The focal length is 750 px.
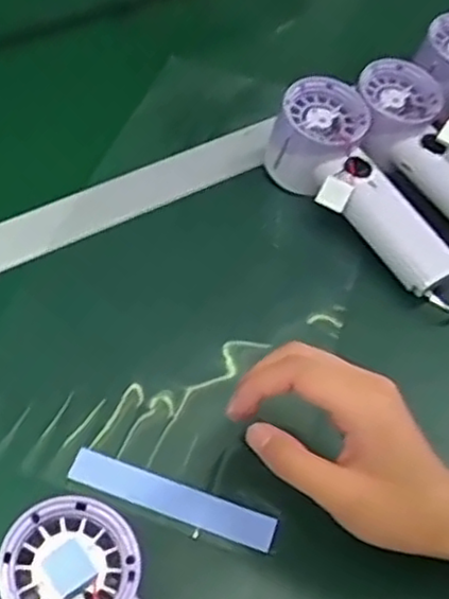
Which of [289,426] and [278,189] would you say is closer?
[289,426]

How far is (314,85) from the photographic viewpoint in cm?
54.7

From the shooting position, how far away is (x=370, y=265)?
0.528m

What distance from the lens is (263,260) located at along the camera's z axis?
1.768 ft

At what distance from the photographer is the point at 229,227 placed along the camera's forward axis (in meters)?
0.536

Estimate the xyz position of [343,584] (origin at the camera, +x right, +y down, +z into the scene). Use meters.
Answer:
(0.065, 0.157, 0.410)

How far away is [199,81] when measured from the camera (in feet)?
2.289

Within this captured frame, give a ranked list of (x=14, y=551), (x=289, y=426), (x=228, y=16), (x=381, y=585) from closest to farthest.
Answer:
(x=14, y=551)
(x=289, y=426)
(x=381, y=585)
(x=228, y=16)

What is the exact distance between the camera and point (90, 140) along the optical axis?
71.3 cm

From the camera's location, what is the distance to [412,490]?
0.355 metres

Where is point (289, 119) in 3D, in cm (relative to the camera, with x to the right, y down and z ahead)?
(4.5, -12.6, 53.3)

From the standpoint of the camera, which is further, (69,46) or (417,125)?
(69,46)

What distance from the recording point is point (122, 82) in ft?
2.526

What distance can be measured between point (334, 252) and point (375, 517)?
8.63 inches

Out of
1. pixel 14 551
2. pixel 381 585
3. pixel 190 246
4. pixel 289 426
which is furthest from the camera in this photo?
pixel 190 246

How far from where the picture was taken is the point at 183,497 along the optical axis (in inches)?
16.31

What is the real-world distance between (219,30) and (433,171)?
90.0 cm

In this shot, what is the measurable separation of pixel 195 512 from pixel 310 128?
0.923ft

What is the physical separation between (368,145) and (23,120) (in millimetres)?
304

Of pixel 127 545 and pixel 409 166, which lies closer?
pixel 127 545

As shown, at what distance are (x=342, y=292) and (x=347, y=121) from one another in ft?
0.405

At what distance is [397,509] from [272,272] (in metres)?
0.225

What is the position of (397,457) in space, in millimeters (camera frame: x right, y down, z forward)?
(83, 76, 360)
